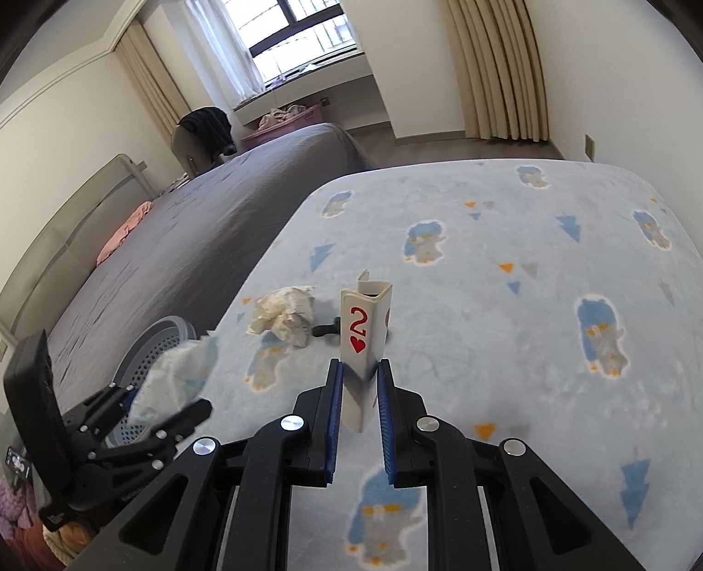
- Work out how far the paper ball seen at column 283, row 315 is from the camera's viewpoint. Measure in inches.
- 11.5 inches
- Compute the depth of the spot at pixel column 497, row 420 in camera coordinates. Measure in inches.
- 6.9 inches
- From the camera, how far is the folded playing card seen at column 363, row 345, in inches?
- 4.3 inches
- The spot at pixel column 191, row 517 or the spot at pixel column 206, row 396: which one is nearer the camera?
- the spot at pixel column 191, row 517
